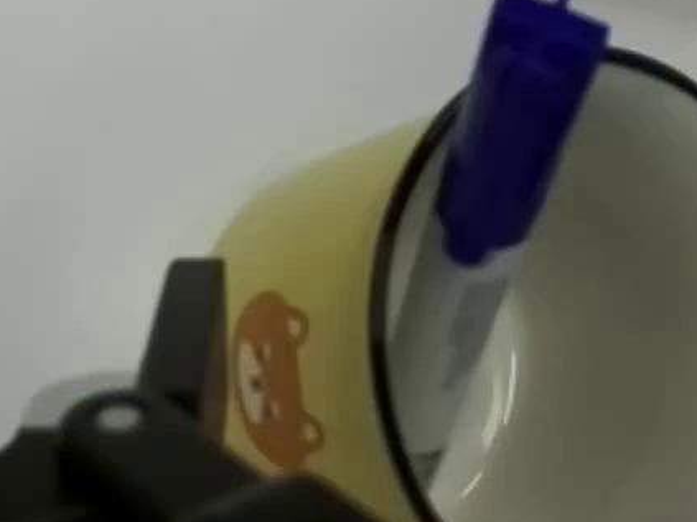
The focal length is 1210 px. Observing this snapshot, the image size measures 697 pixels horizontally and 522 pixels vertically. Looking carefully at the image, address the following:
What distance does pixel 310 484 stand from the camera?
101mm

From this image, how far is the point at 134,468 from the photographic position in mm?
110

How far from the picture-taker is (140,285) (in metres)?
0.249

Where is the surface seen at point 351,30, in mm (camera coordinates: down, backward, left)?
(-53, -275, -1)

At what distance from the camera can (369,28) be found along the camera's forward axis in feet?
0.911

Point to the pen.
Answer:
[493, 205]

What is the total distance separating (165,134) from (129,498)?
0.155 meters

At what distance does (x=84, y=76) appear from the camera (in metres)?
0.245

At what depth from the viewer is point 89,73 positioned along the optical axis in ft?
0.808

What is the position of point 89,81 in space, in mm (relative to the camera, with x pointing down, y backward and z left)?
(-37, -246, 53)

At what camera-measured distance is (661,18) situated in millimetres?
319

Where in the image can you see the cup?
[656,274]

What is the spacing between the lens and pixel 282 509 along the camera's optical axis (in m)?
0.097

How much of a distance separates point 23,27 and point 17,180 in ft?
0.103
